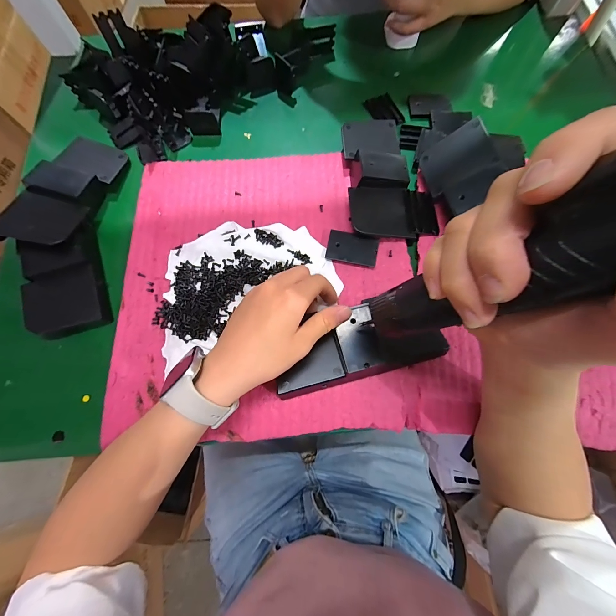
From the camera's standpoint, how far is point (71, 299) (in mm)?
301

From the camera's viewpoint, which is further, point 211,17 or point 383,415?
point 211,17

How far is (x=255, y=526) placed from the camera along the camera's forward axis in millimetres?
415

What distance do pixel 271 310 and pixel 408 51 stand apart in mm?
470

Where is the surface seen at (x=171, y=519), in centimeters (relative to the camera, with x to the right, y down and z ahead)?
(-38.4, 59.6, 79.4)

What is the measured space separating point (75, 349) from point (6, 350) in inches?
2.36

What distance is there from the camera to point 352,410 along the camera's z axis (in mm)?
272

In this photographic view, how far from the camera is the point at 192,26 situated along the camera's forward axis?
357mm

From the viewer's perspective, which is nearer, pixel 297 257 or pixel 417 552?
pixel 297 257

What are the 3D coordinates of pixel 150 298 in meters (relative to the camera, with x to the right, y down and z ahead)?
(-0.173, -0.011, 0.308)

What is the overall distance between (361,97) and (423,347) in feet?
1.166

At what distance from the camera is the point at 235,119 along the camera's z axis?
38.4 cm

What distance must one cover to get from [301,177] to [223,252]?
13.6 centimetres

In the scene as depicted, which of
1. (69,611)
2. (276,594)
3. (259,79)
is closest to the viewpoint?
(69,611)

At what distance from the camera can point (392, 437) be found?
46.5cm

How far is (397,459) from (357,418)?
0.241 m

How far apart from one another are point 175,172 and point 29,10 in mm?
294

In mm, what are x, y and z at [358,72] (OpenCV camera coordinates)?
(72, -339, 405)

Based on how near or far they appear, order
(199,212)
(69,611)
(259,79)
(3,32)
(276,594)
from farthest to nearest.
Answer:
(3,32) → (259,79) → (199,212) → (276,594) → (69,611)

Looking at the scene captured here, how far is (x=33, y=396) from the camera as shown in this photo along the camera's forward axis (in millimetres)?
302

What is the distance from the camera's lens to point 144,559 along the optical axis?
2.601 ft

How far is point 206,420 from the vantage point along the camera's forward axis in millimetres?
216
